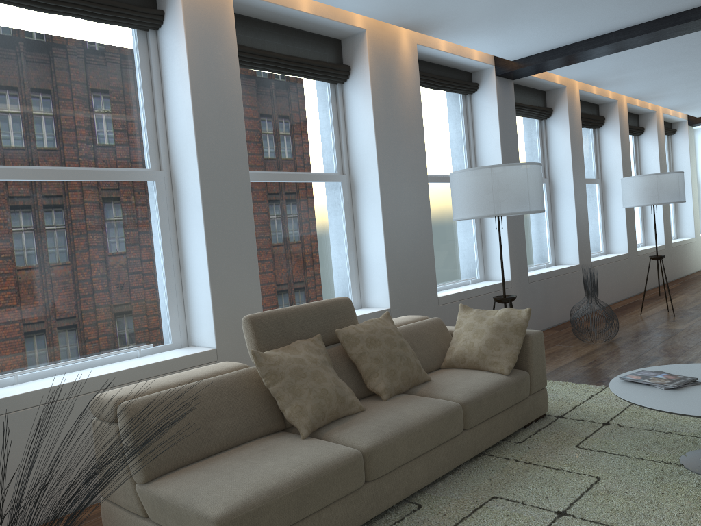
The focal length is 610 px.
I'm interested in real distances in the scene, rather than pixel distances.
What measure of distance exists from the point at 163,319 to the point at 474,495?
2228 mm

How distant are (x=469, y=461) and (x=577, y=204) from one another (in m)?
5.53

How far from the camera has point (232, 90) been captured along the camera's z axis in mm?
4018

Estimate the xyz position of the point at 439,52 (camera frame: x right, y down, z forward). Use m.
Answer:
(0.85, -2.03, 5.85)

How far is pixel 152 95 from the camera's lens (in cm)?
399

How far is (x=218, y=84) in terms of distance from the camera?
394cm

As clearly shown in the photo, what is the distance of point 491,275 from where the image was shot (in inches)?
268

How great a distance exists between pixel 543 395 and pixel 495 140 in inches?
137

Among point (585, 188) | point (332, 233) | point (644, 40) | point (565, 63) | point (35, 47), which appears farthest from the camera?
point (585, 188)

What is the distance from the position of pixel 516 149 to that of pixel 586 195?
6.37 ft

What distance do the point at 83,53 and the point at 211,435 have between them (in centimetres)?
247

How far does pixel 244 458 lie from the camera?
8.59 ft

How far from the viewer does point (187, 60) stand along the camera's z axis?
12.4ft

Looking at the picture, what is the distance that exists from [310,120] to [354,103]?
1.43 feet

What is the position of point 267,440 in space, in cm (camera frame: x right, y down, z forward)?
(-39, 83, 285)

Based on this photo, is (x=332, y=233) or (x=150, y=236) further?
(x=332, y=233)

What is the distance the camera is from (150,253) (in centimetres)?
391

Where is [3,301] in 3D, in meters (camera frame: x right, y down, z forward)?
(-1.87, 0.21, 3.28)

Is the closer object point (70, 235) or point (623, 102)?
point (70, 235)

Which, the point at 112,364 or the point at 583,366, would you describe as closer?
the point at 112,364

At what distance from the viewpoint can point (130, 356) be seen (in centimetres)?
378

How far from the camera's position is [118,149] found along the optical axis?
3816 millimetres

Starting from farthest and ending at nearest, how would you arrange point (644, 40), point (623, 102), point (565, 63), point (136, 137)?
point (623, 102)
point (565, 63)
point (644, 40)
point (136, 137)
